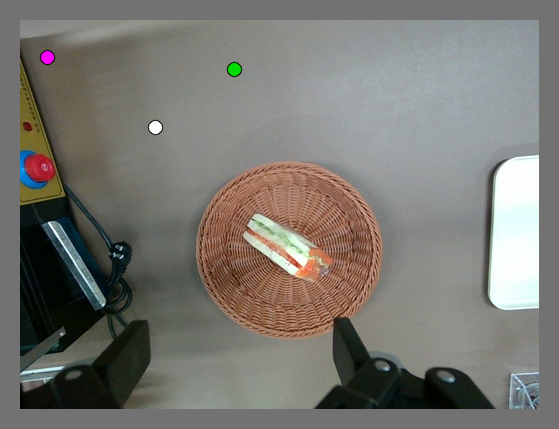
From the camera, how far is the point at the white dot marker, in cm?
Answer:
51.7
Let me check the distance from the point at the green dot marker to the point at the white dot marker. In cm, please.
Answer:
16.1
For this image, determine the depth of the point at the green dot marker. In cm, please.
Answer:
49.2
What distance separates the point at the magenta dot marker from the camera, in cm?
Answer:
50.1
